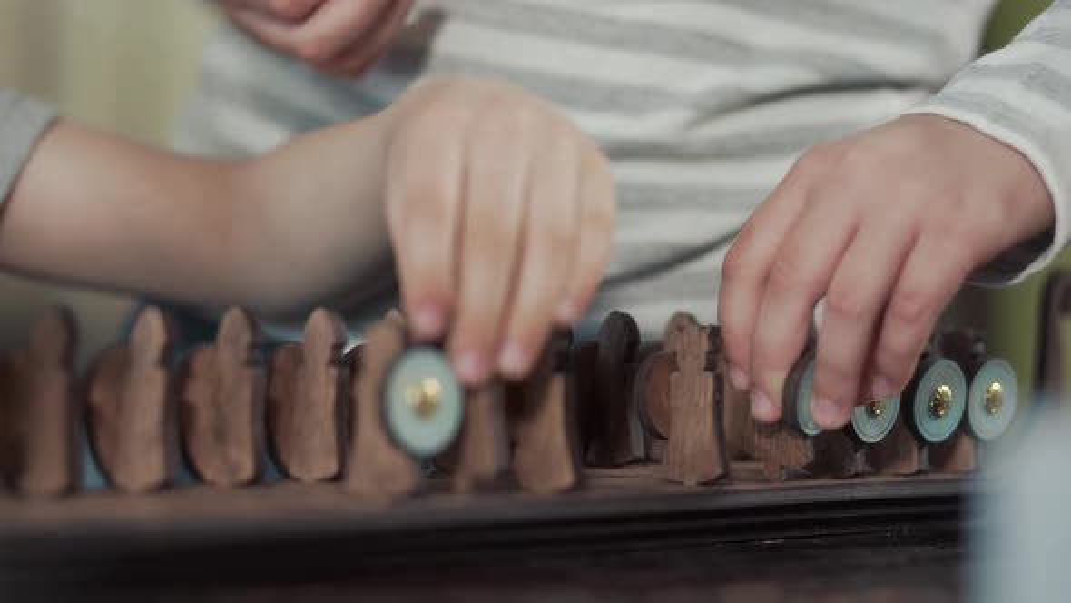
Hey, how wide's the round game piece @ (422, 402) in inches? Number only.
0.8
Need the carved wooden game piece @ (137, 407)'s length. Answer in inches. Number only.
1.9
Planning a pinch grasp on the carved wooden game piece @ (137, 407): how wide is it in inches? Number only.
0.9
